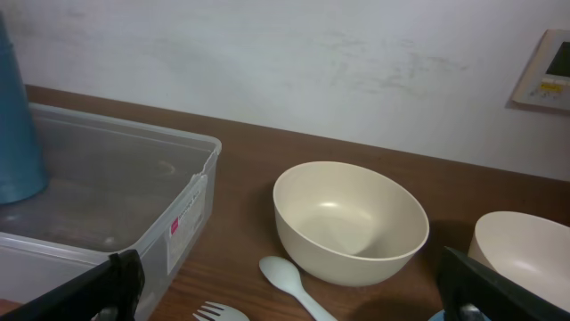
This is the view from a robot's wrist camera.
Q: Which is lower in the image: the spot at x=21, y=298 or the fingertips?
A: The spot at x=21, y=298
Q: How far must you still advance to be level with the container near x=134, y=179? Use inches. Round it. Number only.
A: 10
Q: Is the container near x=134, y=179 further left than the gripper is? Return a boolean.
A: True
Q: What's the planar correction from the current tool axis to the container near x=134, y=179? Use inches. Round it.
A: 8 left, 4 down
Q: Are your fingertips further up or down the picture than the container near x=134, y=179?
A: Down
